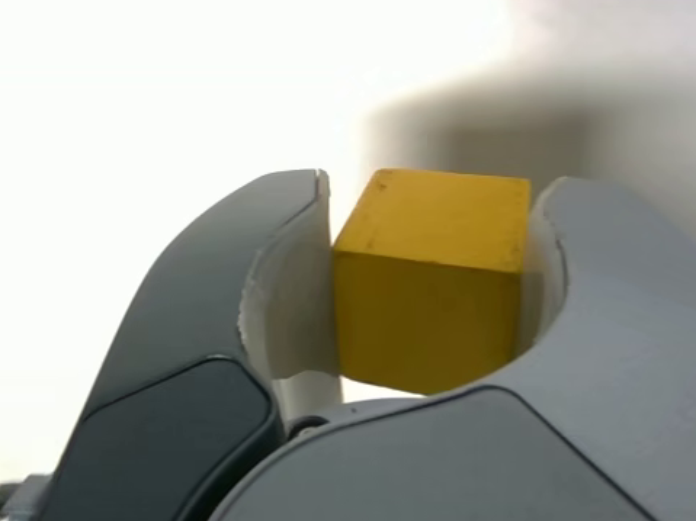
Between the spot at pixel (x=103, y=42) and the spot at pixel (x=96, y=437), the more distant from the lens is the spot at pixel (x=103, y=42).
The estimated depth of the spot at pixel (x=388, y=334) from the camera is 12.4 centimeters.
Between the spot at pixel (x=103, y=42) and the spot at pixel (x=134, y=148), the distance is 4.5 centimeters.
The spot at pixel (x=520, y=115) appears at a camera distance of 19.5 centimeters.
Between the spot at pixel (x=134, y=148) and the spot at pixel (x=285, y=517), the object deeper in the scene is the spot at pixel (x=134, y=148).
